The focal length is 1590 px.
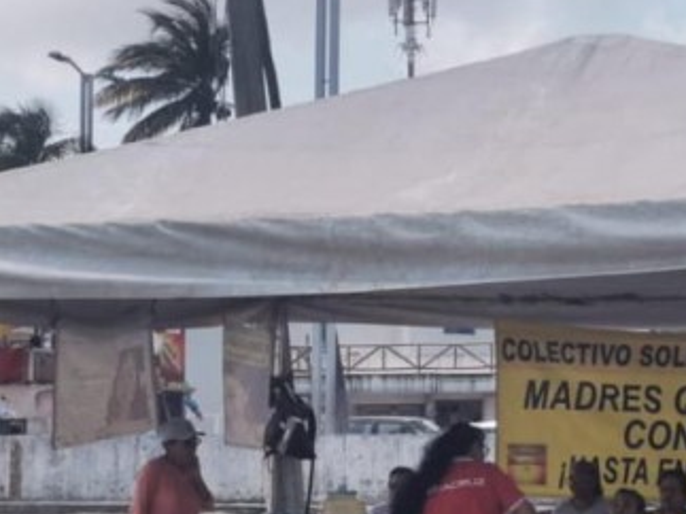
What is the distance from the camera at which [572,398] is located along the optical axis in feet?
28.5

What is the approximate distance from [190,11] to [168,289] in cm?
2947

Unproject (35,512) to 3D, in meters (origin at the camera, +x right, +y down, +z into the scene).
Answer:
(-2.95, 2.47, 15.68)

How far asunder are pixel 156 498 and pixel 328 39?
13.7 metres

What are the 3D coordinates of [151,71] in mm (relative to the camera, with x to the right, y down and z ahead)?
(-4032, -3942, 35266)

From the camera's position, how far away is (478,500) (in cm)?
649

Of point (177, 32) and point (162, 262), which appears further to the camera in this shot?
point (177, 32)

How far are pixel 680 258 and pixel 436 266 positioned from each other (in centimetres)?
92

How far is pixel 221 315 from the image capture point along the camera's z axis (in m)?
8.84

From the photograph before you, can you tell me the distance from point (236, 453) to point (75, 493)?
166 cm

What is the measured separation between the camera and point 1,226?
653cm

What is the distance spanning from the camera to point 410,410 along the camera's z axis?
43.2 meters

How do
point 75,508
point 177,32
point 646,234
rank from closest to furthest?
point 646,234 → point 75,508 → point 177,32

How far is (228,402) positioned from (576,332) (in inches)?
79.9

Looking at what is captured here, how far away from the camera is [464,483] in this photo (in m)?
6.51

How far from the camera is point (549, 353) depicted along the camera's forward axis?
8.77 m

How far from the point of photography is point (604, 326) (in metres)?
9.31

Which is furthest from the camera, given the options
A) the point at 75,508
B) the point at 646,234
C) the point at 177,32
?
the point at 177,32

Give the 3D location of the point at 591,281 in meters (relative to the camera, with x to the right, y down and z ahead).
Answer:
(1.30, 0.12, 8.28)

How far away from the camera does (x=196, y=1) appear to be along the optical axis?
35.2 metres

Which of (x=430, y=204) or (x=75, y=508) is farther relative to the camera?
(x=75, y=508)

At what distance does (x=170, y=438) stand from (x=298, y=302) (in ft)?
3.64
